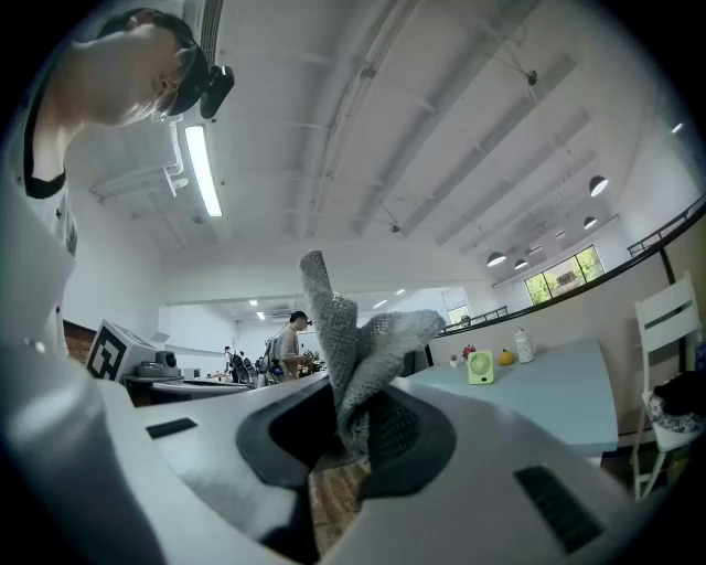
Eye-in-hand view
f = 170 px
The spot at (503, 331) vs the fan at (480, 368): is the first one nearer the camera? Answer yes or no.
No
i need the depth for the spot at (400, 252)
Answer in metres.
4.16 meters
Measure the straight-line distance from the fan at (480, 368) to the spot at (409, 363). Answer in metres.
0.85 meters
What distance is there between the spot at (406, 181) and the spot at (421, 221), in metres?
1.26 meters
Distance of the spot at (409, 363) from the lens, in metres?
1.42 meters
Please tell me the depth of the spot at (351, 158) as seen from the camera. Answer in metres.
2.16 meters
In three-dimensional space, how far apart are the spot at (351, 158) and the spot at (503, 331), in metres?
2.79 meters
